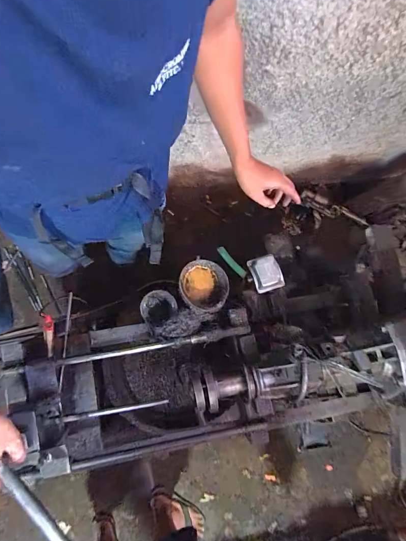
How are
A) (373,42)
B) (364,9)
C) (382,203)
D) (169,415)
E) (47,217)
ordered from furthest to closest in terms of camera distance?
(382,203)
(169,415)
(373,42)
(364,9)
(47,217)

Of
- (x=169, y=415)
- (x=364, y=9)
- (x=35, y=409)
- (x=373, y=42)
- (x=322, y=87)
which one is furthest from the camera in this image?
(x=169, y=415)

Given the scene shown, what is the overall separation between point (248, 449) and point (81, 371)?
2.951ft

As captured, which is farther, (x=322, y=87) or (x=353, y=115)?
(x=353, y=115)

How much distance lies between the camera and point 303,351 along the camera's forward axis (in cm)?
60.4

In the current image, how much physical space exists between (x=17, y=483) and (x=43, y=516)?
5.8cm

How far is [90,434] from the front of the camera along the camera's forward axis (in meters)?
0.655

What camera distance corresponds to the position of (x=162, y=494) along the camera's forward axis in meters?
1.185

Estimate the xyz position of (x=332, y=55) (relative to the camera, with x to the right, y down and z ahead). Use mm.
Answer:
(332, -549, 821)

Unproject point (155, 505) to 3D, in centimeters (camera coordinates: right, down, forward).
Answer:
(-18.6, 92.2, 115.0)

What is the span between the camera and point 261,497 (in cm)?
124.7

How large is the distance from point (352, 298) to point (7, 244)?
1358 mm

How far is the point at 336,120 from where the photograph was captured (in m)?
1.070

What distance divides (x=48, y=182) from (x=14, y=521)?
1548mm

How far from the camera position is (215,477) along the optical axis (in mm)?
1267

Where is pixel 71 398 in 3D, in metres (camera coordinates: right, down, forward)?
(-0.292, 0.285, 0.658)

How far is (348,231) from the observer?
4.728ft

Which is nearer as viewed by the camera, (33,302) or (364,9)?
(364,9)

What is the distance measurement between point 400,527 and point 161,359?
124.2 centimetres

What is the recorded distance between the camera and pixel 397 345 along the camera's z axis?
2.002ft

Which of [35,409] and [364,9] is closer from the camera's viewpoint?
[35,409]

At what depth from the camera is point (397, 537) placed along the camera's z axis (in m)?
1.247

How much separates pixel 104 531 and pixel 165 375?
0.658 metres
